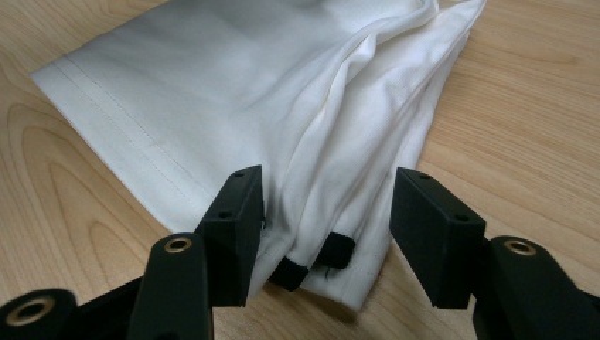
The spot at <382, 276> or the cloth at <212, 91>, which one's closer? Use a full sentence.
Weighing the cloth at <212, 91> against the spot at <382, 276> for camera distance, the nearer is the spot at <382, 276>.

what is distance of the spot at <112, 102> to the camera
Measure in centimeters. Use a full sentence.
From the viewpoint of this photo, the spot at <112, 102> is 16.3 cm away.

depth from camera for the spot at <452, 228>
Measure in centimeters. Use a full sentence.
From the look of it, the spot at <452, 228> is 6.5 cm from the camera.

